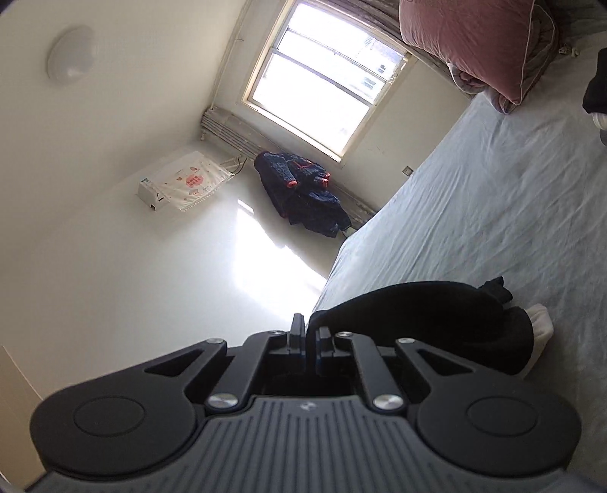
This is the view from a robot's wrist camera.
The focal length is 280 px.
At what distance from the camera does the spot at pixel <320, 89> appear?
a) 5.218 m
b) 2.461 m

b

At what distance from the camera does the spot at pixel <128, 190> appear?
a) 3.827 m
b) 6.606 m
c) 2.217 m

c

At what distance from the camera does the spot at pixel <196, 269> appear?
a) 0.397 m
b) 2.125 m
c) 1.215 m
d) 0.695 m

b

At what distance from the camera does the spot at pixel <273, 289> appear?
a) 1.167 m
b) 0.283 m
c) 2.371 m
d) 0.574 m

c

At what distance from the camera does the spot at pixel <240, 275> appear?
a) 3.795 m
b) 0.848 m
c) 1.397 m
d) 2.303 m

d

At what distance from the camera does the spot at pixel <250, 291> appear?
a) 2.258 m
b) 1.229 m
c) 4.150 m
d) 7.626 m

a

